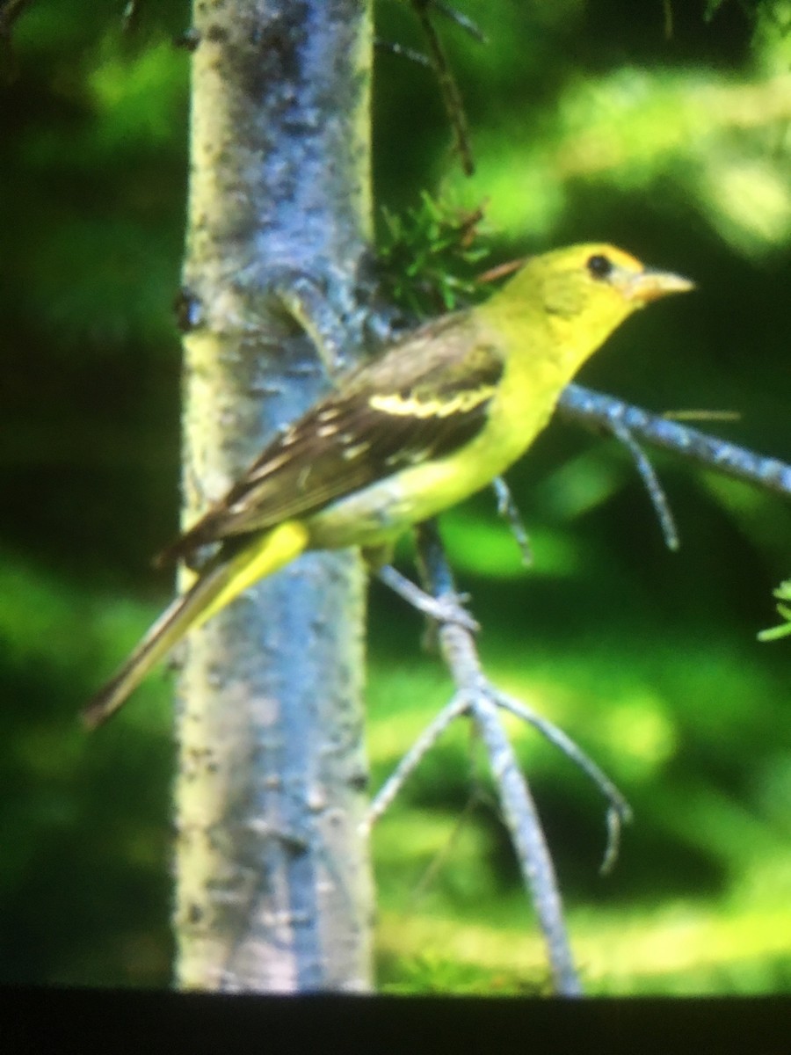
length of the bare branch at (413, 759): 1.5 in
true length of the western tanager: 6.8 in
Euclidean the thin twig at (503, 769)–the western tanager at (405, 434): 3.5 in
